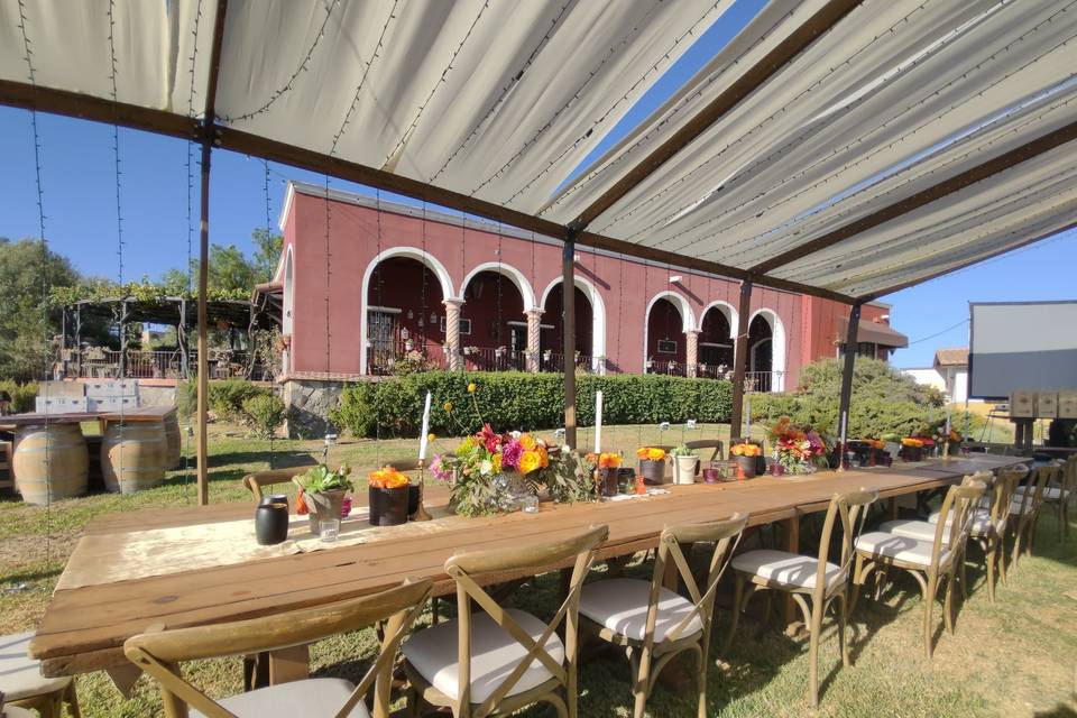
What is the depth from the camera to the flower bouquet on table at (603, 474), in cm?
250.8
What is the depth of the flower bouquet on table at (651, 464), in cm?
288.9
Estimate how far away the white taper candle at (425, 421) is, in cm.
208.2
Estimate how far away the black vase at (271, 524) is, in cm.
165.1
